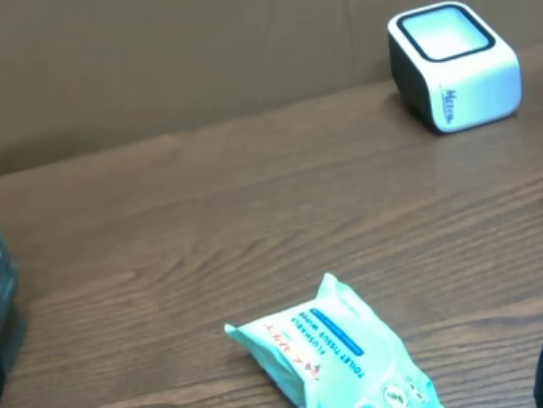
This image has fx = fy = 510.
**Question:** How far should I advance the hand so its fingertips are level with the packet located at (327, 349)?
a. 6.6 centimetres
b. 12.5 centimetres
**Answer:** b. 12.5 centimetres

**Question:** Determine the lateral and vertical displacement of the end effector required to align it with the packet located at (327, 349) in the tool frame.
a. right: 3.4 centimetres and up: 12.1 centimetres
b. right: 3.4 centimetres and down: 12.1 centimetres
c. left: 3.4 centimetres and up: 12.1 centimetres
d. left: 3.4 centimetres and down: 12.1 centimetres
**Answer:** b. right: 3.4 centimetres and down: 12.1 centimetres

